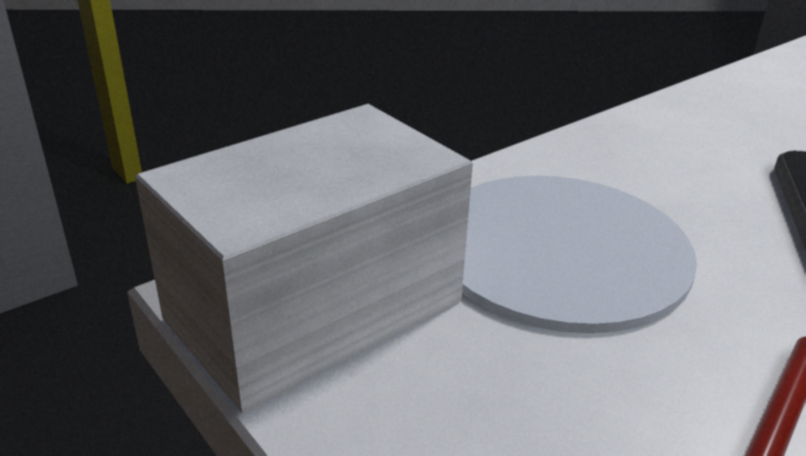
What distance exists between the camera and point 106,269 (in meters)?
1.660

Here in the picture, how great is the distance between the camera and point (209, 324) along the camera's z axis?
0.204 m

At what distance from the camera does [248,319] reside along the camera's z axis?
19.4 cm

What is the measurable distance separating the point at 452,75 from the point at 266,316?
2.499m

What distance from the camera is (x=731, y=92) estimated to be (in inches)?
15.92

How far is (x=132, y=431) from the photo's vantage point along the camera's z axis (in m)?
1.284

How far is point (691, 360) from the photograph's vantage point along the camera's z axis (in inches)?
9.10

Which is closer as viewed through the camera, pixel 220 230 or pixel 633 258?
pixel 220 230

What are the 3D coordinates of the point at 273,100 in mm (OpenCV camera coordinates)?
(-409, -403, 2421)

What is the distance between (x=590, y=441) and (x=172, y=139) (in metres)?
2.121

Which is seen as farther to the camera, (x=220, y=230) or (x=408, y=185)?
(x=408, y=185)

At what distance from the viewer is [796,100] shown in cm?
39.8

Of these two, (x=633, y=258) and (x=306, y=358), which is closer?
(x=306, y=358)

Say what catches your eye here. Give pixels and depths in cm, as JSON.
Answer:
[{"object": "coaster", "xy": [573, 256], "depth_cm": 26.8}]

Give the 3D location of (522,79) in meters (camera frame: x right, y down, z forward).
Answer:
(0.406, -0.506, 2.614)

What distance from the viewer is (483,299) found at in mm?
248

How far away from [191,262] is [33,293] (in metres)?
1.522
